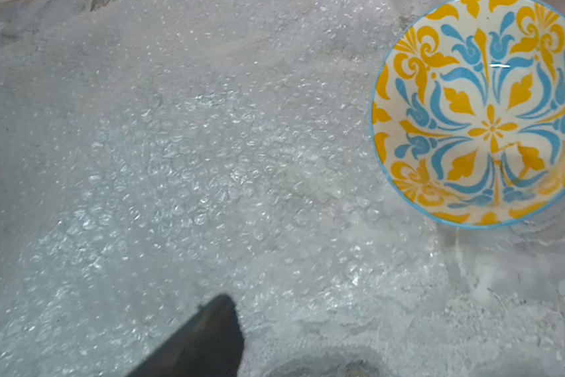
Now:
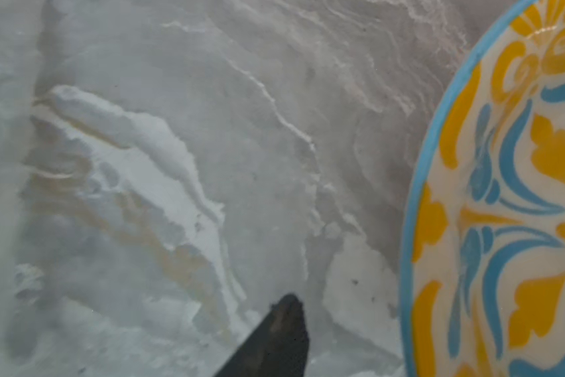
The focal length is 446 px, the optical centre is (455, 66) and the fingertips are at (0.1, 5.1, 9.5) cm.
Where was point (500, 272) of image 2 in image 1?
[442, 156]
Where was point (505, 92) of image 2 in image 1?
[409, 74]
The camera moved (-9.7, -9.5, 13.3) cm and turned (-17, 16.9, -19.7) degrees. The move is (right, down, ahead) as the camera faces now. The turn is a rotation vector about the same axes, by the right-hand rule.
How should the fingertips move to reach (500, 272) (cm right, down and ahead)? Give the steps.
Match in image 1: (442, 156)
Lens distortion: small
Corrected for the turn = (442, 156) rotated by (17, -16.9, 19.7) degrees = (300, -8)
Parallax in y = -8 − 272 = -280 px
Pixels from centre = -8 − 66 = -74 px
Depth = (focal length × move down − pixels from centre × move ahead) ÷ parallax = (446 × (-9.5) − (-74) × 13.3) ÷ (-280) = (-4237 − (-984.2)) ÷ (-280) = -3252.8 ÷ (-280) = 11.6 cm
Right of the camera ≈ 1.2 cm
Down from the camera ≈ 5.0 cm
From the fingertips = (right, down, depth) − fingertips = (1.2, 5.0, 11.6) − (0.1, 5.1, 9.5) = (1.1, -0.1, 2.1) cm
Would the fingertips close on that exact spot? no
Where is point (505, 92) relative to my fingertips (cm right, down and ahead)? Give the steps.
Match in image 1: (409, 74)
Lens distortion: small
Corrected for the turn = (409, 74) rotated by (17, -16.9, 19.7) degrees = (288, -108)
Parallax in x = 288 − 505 = -217 px
Pixels from centre = 288 − 455 = -167 px
Depth = (focal length × move right − pixels from centre × move ahead) ÷ parallax = (446 × (-9.7) − (-167) × 13.3) ÷ (-217) = (-4326.2 − (-2221.1)) ÷ (-217) = -2105.1 ÷ (-217) = 9.7 cm
Right of the camera = (x − centre x) × depth ÷ focal length = (505 − 455) × 9.7 ÷ 446 = 1.1 cm
Down from the camera = (y − centre y) × depth ÷ focal length = (92 − 66) × 9.7 ÷ 446 = 0.6 cm
From the fingertips = (right, down, depth) − fingertips = (1.1, 0.6, 9.7) − (0.1, 5.1, 9.5) = (1.0, -4.5, 0.2) cm
Would the fingertips close on that exact spot? no
